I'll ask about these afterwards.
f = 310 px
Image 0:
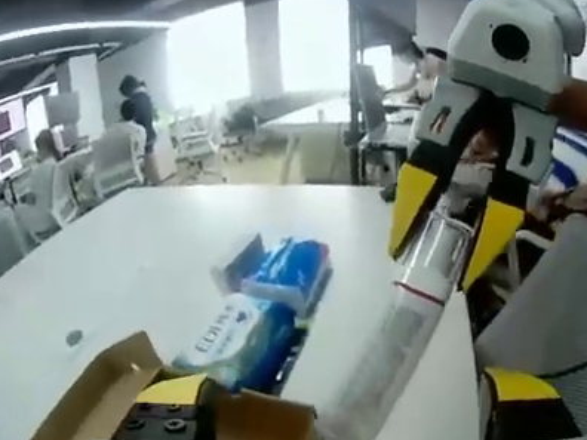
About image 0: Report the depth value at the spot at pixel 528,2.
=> Looking through the camera, the spot at pixel 528,2 is about 0.111 m away.
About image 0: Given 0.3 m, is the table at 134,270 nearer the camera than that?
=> No.
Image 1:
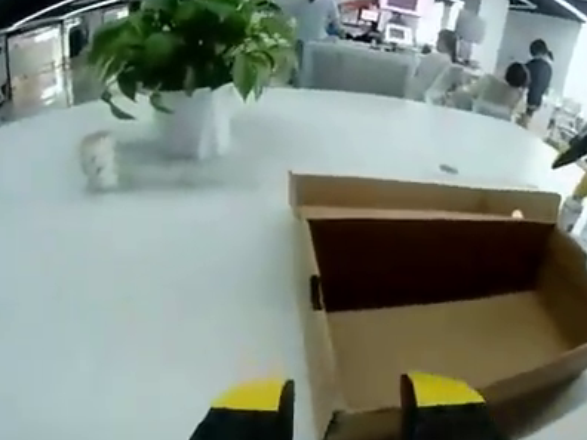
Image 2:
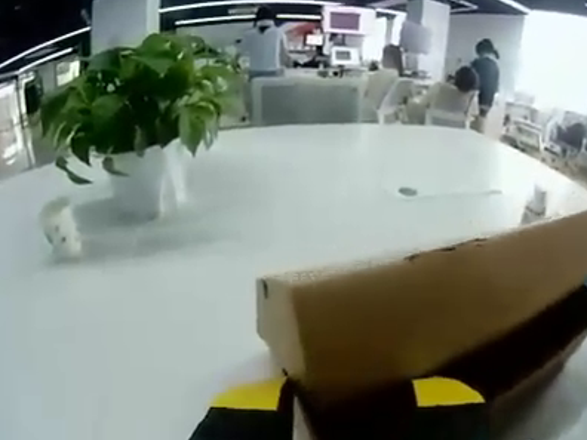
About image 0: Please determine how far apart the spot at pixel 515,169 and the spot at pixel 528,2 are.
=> Going straight from the spot at pixel 515,169 to the spot at pixel 528,2 covers 0.108 m.
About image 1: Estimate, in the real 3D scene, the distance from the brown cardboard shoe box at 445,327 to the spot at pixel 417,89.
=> The brown cardboard shoe box at 445,327 and the spot at pixel 417,89 are 2.550 m apart.
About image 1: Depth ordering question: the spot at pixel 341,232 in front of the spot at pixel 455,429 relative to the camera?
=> No.
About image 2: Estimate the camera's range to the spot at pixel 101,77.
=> The camera depth at the spot at pixel 101,77 is 0.357 m.
